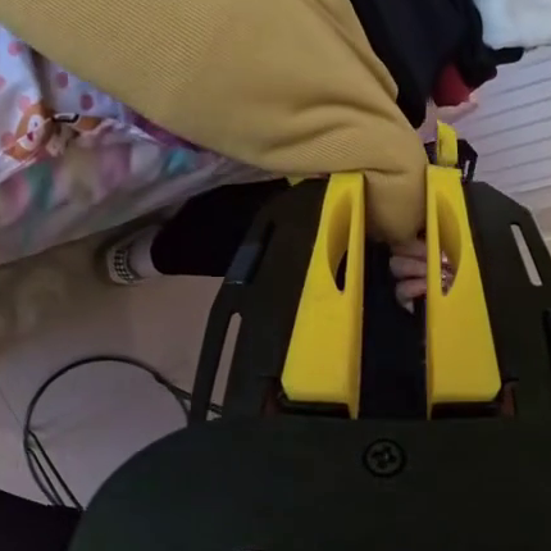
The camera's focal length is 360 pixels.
- Based on this photo, what's the distance between the spot at pixel (x=187, y=177) and the spot at pixel (x=136, y=238)? I need it in cm. Answer in JSON.
- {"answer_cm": 45.8}
- the depth at the spot at pixel (x=310, y=381)? I need it in cm. Answer in JSON.
- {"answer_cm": 7.3}
- Distance from the spot at pixel (x=405, y=22) to the spot at pixel (x=310, y=333)? I need it in cm. Answer in JSON.
- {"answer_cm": 42.4}
- Say how far the spot at pixel (x=310, y=381) is from the spot at pixel (x=541, y=101). I need it in cm. Answer in JSON.
- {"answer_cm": 252.8}
- Which sits closer to the camera, the spot at pixel (x=136, y=238) or the spot at pixel (x=227, y=213), in this frame? Answer in JSON.
- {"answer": "spot at pixel (x=227, y=213)"}
